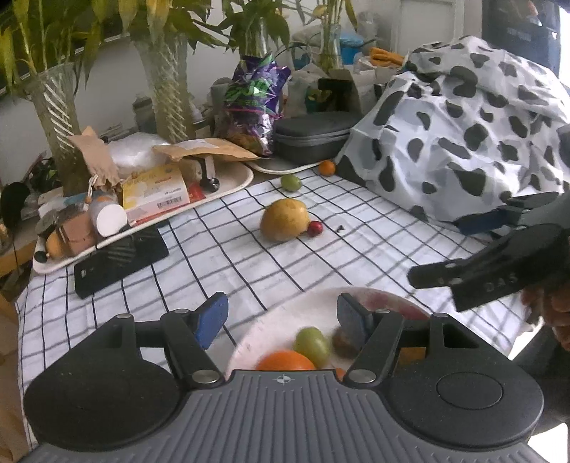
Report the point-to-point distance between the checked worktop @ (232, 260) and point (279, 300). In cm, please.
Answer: 8.4 centimetres
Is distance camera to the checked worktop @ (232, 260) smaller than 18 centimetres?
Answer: nope
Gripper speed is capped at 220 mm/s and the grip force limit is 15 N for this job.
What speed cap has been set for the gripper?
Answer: The gripper speed is capped at 220 mm/s.
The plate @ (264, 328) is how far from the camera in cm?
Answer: 21.8 centimetres
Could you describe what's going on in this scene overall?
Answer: A black gripper hovers over a table with a white surface marked by dark grid lines, where fruit-like items sit on and around a plate. Another dark gripper reaches in from the right, near a white cloth with black spots. Tall glass vases with leafy stems and assorted household items line the back and left side.
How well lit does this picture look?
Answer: Bright and evenly lit
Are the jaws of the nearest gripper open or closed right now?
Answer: Open
